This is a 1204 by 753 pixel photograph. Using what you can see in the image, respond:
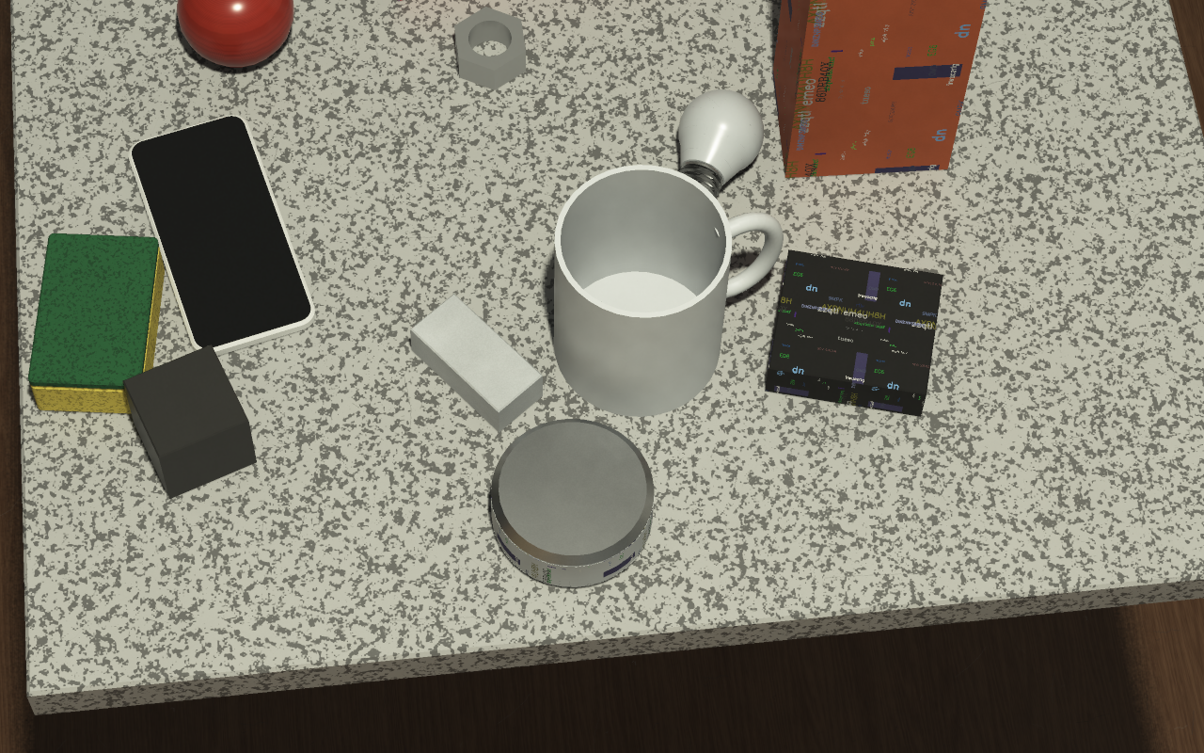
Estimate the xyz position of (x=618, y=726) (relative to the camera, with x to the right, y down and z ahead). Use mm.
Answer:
(14, 291, 2398)

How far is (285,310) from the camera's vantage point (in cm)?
157.3

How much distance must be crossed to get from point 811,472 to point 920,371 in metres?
0.079

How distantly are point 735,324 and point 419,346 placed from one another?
17.4cm

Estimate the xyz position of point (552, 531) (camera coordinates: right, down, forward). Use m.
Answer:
(-0.025, 0.080, 1.484)

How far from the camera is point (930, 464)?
5.070 ft

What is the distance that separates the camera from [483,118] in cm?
164.4

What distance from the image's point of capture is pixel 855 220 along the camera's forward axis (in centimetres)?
161.6

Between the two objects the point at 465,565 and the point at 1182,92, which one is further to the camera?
the point at 1182,92

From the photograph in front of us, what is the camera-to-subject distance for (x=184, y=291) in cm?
157.7

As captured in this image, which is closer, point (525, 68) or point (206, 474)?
point (206, 474)

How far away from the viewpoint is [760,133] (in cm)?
160.3

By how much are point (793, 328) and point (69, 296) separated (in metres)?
0.389

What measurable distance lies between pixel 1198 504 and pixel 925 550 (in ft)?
0.493

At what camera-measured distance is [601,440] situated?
4.951 feet

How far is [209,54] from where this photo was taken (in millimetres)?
1626

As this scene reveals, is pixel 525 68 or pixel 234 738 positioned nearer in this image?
pixel 525 68
